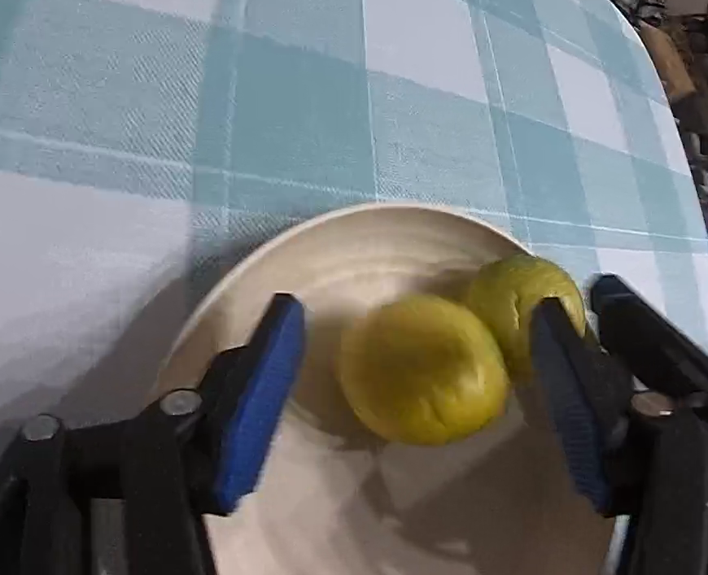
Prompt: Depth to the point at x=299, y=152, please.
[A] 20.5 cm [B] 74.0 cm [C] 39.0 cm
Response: [A]

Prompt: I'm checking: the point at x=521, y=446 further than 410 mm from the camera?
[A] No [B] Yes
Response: [A]

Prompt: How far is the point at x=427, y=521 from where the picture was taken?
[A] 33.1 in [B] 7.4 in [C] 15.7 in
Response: [B]

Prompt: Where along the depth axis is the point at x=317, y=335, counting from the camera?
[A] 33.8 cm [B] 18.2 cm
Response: [B]

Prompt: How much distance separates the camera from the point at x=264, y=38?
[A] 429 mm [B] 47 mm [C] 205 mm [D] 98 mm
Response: [C]

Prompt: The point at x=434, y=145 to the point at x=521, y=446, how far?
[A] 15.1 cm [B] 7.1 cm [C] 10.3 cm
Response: [A]

